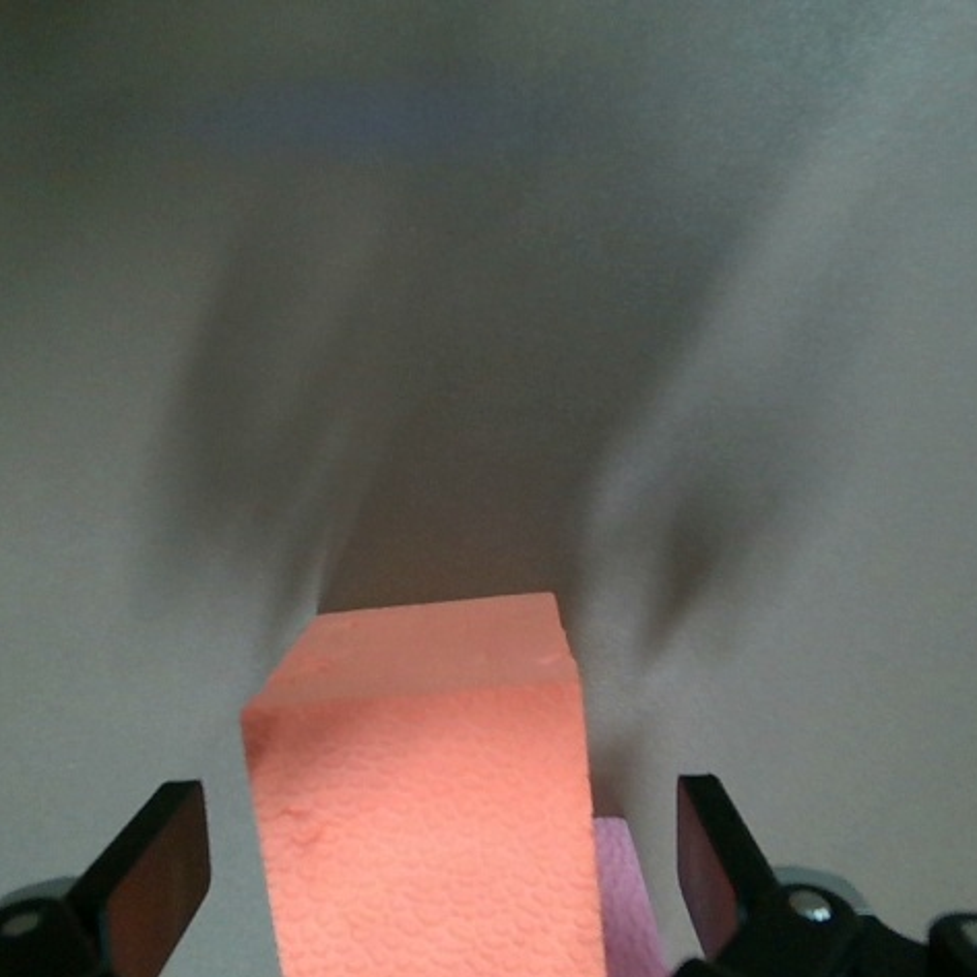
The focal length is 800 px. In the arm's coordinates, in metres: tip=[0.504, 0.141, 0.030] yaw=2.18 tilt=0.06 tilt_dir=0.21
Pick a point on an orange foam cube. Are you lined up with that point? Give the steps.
Orange foam cube: at (416, 744)
Going straight down, the gripper lands at: (444, 790)
Gap right in the image ≈ -0.003 m
Gap up in the image ≈ 0.023 m
Image right, in the arm's axes = (cos(yaw), sin(yaw)) = (cos(2.18), sin(2.18)) = (-0.572, 0.820)
Image up, in the arm's axes = (-sin(yaw), cos(yaw)) = (-0.820, -0.572)
Move = gap right × image right + gap up × image up = -0.003 × (-0.572, 0.820) + 0.023 × (-0.820, -0.572) = (-0.017, -0.016) m
Target = tip + move = (0.504, 0.141) + (-0.017, -0.016) = (0.487, 0.125) m
Distance to move = √((-0.017)² + (-0.016)²) = 0.023 m
Lined up (within 0.02 m)? 0.023 ≥ 0.02, so no
